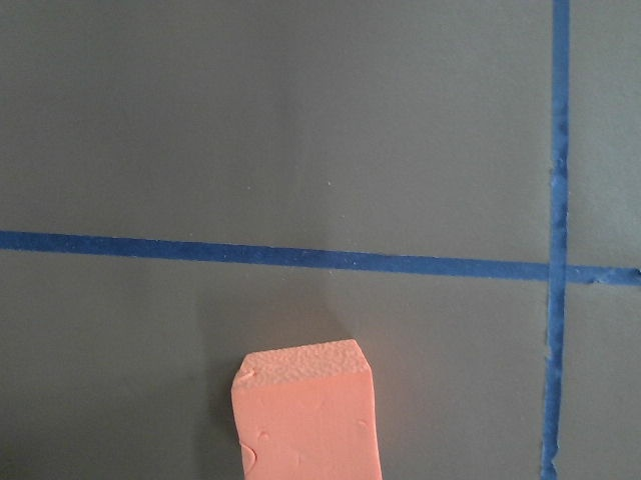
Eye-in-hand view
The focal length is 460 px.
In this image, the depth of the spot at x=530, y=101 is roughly 240 mm.
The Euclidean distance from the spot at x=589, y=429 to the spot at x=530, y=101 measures 172 mm.
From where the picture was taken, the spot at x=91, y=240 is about 238 mm away.
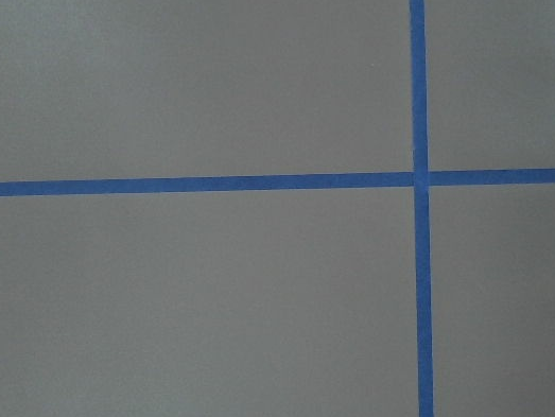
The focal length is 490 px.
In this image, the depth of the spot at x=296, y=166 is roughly 340 mm.
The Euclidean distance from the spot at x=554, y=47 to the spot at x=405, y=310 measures 204 mm.
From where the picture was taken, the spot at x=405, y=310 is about 332 mm away.
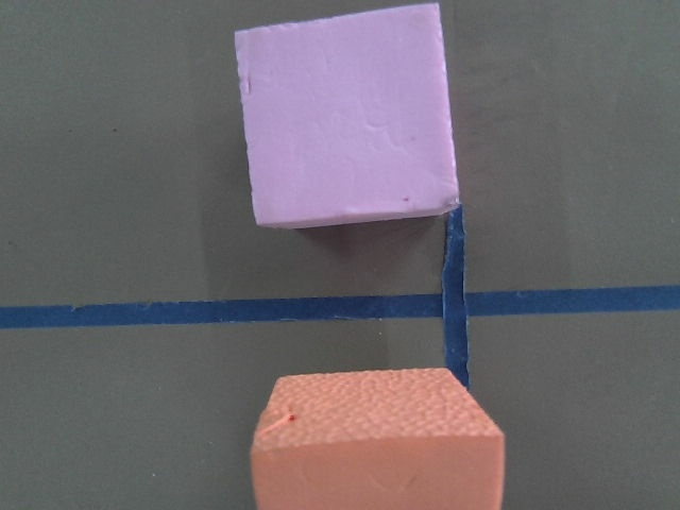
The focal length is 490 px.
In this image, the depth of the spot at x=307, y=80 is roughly 149 mm.
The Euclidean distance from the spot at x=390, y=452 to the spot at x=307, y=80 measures 107 mm.
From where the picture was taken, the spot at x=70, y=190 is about 219 mm away.
